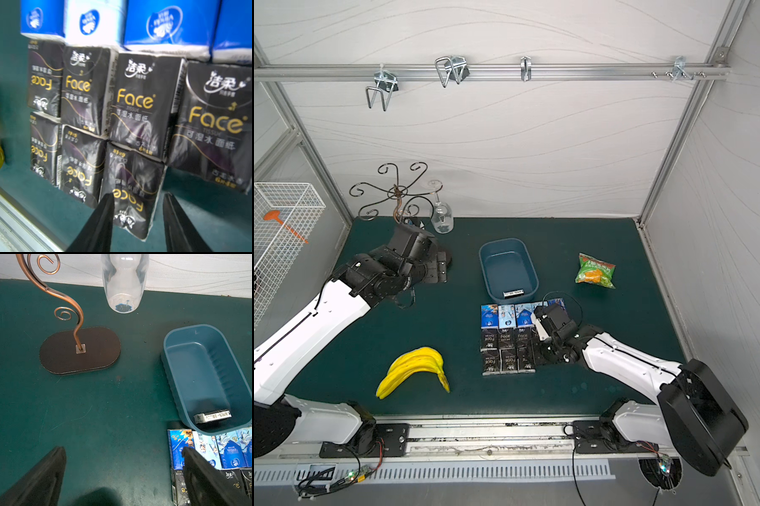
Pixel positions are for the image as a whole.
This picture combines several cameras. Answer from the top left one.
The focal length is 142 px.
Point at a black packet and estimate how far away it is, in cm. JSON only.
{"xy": [132, 174], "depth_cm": 10.4}
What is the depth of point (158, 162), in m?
0.098
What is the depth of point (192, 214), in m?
0.111
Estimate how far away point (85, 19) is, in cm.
9.8
